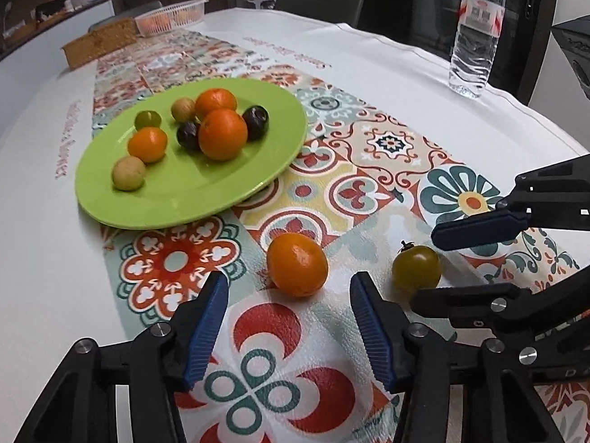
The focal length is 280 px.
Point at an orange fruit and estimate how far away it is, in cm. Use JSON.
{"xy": [297, 267], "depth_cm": 13.0}
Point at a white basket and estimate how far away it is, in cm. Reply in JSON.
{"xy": [170, 17], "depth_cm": 65.8}
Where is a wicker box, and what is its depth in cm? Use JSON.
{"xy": [115, 35], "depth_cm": 62.9}
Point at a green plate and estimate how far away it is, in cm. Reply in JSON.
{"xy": [185, 187], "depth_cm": 19.5}
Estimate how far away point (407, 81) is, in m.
0.336
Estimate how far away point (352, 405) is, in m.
0.104
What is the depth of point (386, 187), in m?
0.197
